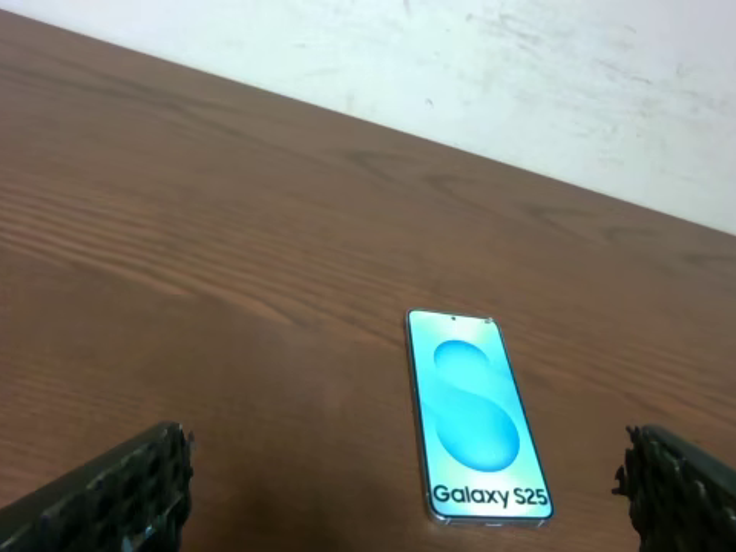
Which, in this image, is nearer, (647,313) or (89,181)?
(89,181)

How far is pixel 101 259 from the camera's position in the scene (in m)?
0.323

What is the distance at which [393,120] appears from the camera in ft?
1.947

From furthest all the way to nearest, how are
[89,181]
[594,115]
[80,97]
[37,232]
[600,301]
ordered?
[594,115], [80,97], [600,301], [89,181], [37,232]

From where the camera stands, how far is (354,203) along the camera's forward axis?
17.53 inches

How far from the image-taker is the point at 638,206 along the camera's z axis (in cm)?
61.9

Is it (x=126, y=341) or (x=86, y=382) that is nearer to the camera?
(x=86, y=382)

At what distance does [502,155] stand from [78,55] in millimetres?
474

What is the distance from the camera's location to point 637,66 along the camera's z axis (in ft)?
1.739

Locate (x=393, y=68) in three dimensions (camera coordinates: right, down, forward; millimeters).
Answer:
(29, -234, 559)

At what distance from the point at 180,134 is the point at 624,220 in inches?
19.38

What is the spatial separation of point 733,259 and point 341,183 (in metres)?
0.486

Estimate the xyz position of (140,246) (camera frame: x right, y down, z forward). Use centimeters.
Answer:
(-14.9, -2.0, 33.9)

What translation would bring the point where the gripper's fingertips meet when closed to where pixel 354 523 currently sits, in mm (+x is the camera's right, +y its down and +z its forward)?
(-12, 82, 138)

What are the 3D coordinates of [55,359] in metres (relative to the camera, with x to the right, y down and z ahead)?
(-0.157, 0.042, 0.263)

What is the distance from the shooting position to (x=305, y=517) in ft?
0.754

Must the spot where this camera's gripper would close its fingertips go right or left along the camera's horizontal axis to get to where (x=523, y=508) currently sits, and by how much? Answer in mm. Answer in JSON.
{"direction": "right", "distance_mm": 73}

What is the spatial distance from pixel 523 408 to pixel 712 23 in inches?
19.12

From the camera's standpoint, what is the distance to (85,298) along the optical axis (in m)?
0.297

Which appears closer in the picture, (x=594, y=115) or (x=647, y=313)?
(x=647, y=313)

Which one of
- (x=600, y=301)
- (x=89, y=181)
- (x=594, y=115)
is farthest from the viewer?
(x=594, y=115)

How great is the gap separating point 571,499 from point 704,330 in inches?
10.62

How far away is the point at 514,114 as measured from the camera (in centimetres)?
57.3

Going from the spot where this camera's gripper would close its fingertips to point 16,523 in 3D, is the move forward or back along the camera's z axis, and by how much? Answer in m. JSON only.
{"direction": "back", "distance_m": 0.033}

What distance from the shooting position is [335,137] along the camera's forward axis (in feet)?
1.768

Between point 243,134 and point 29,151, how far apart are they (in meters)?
0.172

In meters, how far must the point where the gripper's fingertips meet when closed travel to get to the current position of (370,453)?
0.178
